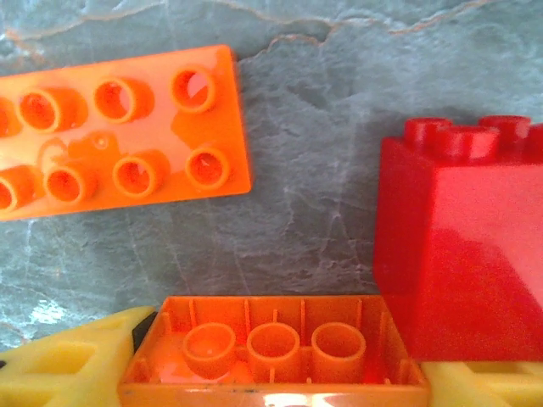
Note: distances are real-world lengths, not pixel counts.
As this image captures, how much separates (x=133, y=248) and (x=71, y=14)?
0.059 metres

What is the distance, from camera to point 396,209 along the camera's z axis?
0.226 feet

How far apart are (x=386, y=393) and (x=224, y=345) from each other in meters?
0.042

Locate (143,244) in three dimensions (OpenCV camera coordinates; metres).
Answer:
(-0.036, 0.012, 0.092)

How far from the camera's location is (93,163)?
0.074 m

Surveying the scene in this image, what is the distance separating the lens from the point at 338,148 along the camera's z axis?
81 millimetres

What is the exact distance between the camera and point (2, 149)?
0.073 metres

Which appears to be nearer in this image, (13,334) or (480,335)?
(480,335)

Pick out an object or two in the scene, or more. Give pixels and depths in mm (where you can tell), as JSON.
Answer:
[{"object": "red lego", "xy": [461, 246], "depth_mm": 55}, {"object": "flat orange lego", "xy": [119, 127], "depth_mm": 71}, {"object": "upturned orange lego", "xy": [273, 356]}]

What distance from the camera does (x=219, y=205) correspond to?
0.286 feet

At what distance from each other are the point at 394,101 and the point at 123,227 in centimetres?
7.7

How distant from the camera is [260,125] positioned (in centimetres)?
8.0

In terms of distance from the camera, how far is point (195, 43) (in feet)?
0.244

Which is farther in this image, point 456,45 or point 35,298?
point 35,298

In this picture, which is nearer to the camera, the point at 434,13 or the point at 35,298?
the point at 434,13

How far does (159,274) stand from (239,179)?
0.137 ft

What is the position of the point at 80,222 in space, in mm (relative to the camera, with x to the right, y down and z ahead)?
(-53, 6, 90)

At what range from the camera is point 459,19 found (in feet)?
0.232
